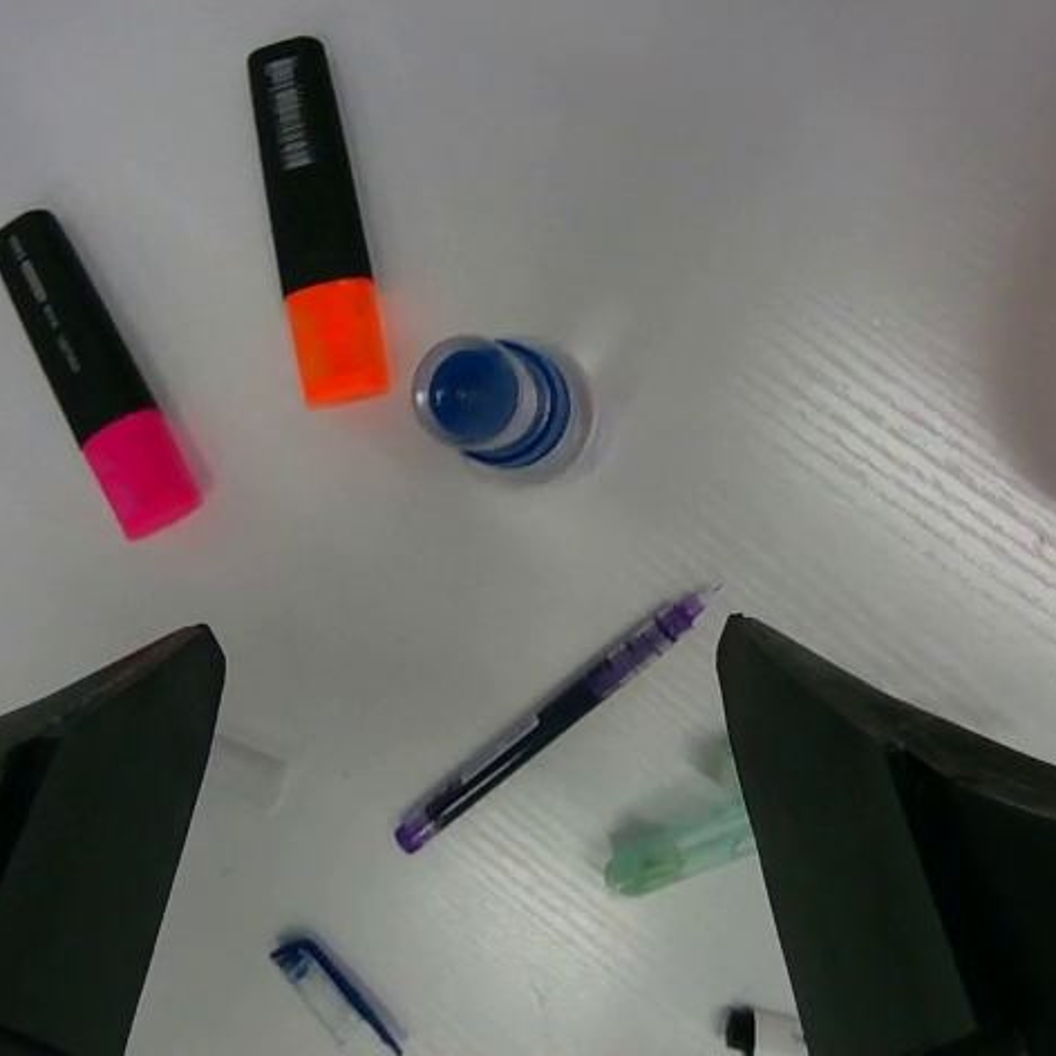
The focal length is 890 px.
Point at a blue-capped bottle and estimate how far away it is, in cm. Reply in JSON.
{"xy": [506, 401], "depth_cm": 14.2}
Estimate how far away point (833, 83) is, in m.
0.243
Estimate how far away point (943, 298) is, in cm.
24.1
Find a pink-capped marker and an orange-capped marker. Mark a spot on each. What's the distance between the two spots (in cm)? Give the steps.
Pink-capped marker: pixel (124, 435), depth ~ 26.4 cm
Orange-capped marker: pixel (323, 256), depth ~ 25.3 cm
Offset in the image plane ~ 8.0 cm
Depth offset = 26.4 - 25.3 = 1.1 cm
Total distance = sqrt(offset in the image plane**2 + depth offset**2) = sqrt(8.0**2 + 1.1**2) = 8.1 cm
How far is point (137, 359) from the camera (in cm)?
27.8
